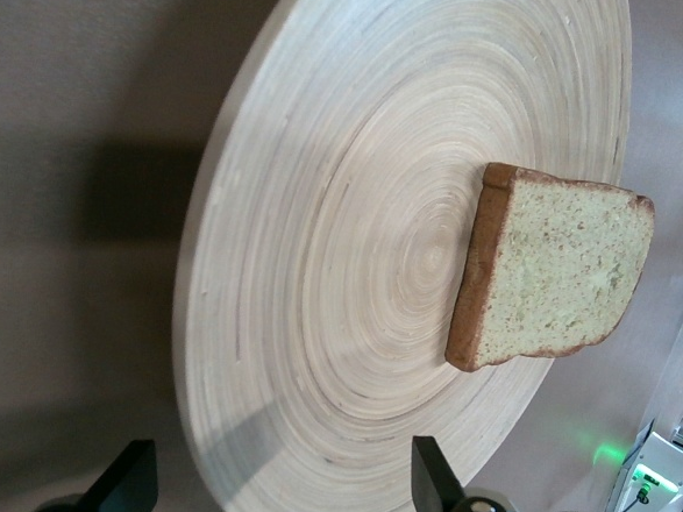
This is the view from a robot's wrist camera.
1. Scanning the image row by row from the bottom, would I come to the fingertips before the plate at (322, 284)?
Yes.
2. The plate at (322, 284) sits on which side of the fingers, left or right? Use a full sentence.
Horizontally, the plate at (322, 284) is offset from the gripper to the right.
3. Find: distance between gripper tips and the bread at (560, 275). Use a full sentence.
From the end effector fingertips to the bread at (560, 275) it is 19.9 cm.
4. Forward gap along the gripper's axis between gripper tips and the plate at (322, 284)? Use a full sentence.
Along where the gripper points, the separation between its tips and the plate at (322, 284) is 2.6 cm.
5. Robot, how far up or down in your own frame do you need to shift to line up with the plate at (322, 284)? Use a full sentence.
On the wrist cam picture, the plate at (322, 284) is away from where the fingers aim, vertically, by 5.8 cm up.
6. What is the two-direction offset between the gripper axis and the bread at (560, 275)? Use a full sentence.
The sideways and vertical offset from the gripper's axis to the bread at (560, 275) is 15.7 cm right and 5.5 cm up.
